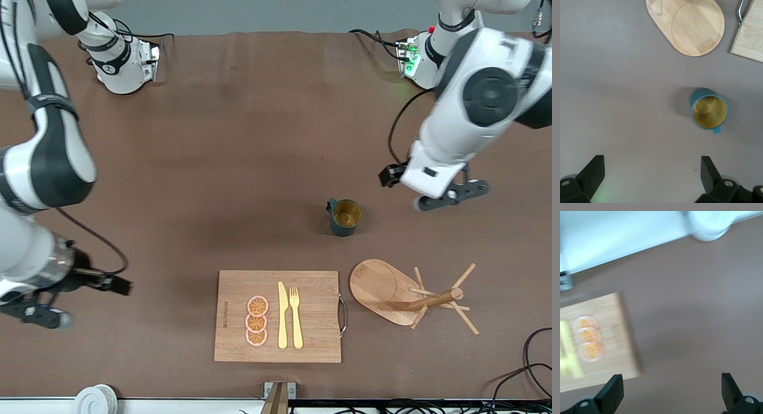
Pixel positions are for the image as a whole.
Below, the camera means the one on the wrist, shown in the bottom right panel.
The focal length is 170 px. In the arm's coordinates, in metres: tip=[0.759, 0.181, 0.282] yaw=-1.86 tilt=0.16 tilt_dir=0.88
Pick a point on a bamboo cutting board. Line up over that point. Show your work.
Bamboo cutting board: at (613, 345)
Spot straight below the gripper: (694, 332)
Error right in the picture ≈ -0.223 m
Error up in the picture ≈ -0.037 m
Picture right, in the arm's axes = (cos(yaw), sin(yaw)) = (cos(-1.86), sin(-1.86)) = (-0.285, -0.958)
Picture up, in the arm's axes = (-sin(yaw), cos(yaw)) = (0.958, -0.285)
Move = error right × picture right + error up × picture up = -0.223 × (-0.285, -0.958) + (-0.037) × (0.958, -0.285) = (0.028, 0.224) m
Target = tip + move = (0.759, 0.181) + (0.028, 0.224) = (0.787, 0.405) m
Distance to move = √(0.028² + 0.224²) = 0.226 m
Already lined up (within 0.02 m)? 0.226 ≥ 0.02, so no
